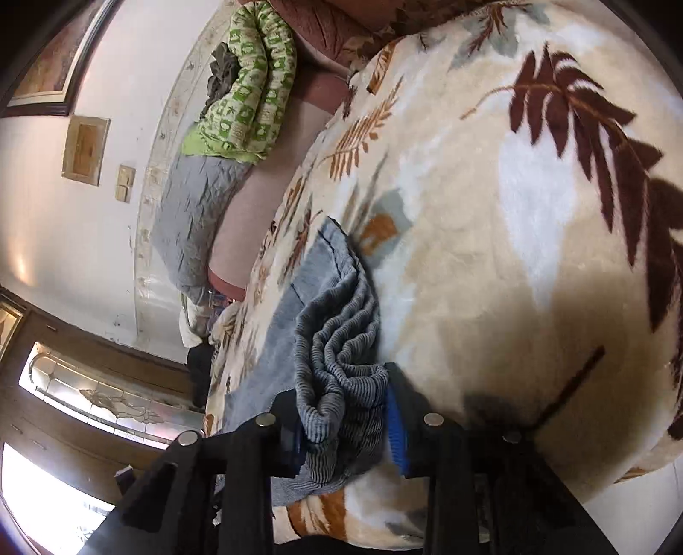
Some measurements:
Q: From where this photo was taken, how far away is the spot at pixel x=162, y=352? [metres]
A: 1.371 m
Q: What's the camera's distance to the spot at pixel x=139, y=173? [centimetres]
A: 74.0 cm
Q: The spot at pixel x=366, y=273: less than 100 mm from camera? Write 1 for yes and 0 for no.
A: 0
